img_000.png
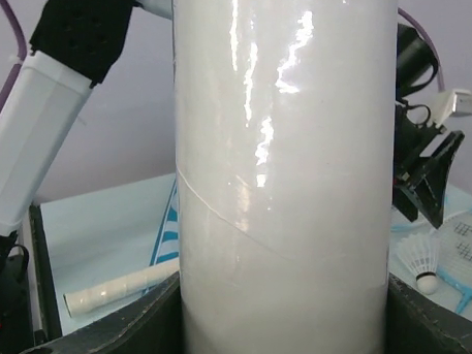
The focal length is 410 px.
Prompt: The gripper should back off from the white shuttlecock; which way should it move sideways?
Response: left

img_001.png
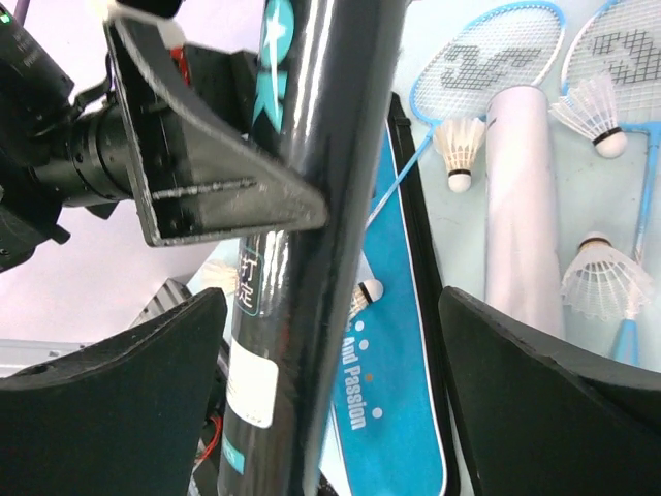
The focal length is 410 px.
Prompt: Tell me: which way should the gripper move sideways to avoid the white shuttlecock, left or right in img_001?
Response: left

